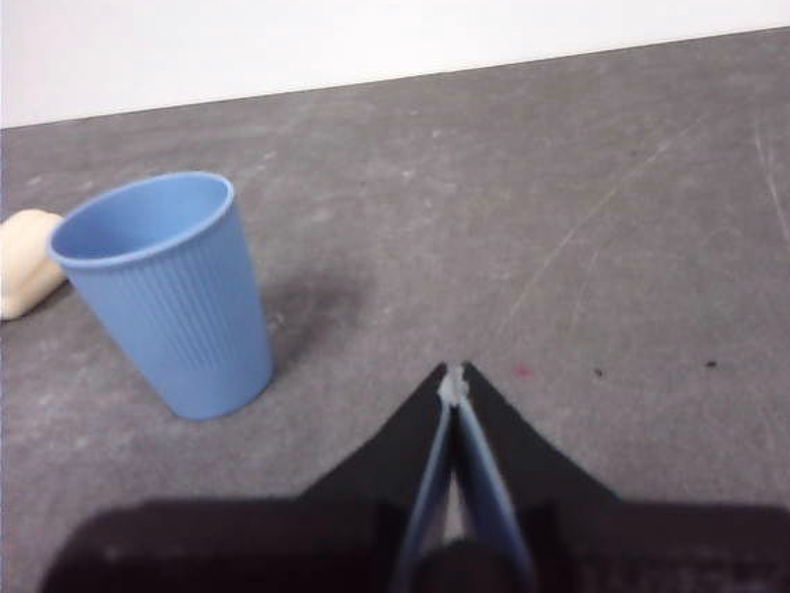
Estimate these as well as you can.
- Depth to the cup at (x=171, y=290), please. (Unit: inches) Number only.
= 10.5
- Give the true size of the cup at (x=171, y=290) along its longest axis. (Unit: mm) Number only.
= 122
